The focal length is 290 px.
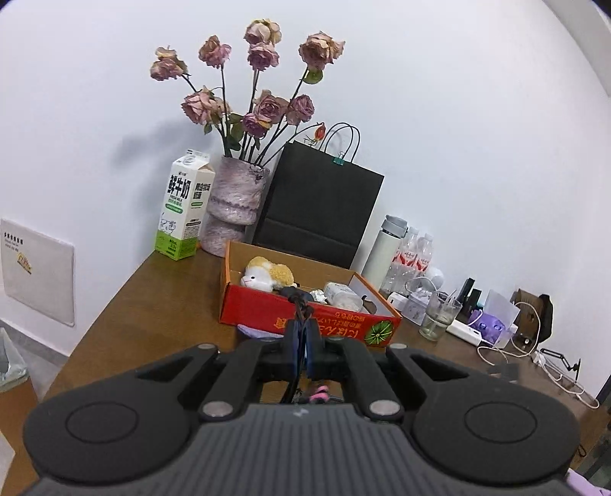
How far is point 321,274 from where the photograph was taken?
0.680 metres

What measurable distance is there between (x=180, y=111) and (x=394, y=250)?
681mm

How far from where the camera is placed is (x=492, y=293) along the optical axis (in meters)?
0.754

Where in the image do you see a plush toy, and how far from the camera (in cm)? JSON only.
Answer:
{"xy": [267, 276], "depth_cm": 54.6}

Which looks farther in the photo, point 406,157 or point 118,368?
point 406,157

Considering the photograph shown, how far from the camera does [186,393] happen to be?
6.4cm

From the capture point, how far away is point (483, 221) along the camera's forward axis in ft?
2.963

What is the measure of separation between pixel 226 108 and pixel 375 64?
45.8 centimetres

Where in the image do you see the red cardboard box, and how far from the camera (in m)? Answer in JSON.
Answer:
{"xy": [261, 310], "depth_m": 0.419}

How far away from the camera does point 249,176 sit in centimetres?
62.2

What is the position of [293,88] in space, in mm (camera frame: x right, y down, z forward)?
(-26, -448, 675)

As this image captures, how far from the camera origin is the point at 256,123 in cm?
51.2

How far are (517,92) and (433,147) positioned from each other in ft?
1.806

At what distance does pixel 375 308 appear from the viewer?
0.587 metres

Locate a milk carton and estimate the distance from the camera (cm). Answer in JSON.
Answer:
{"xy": [183, 214], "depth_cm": 53.8}

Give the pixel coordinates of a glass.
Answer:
(437, 315)

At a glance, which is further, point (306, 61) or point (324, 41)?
point (306, 61)

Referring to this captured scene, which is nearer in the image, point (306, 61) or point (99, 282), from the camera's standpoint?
point (306, 61)

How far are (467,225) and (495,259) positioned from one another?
24.2 centimetres

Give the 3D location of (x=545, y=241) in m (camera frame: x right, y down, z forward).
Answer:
(1.181, -0.066, 1.009)

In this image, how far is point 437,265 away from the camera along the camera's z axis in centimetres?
92.8
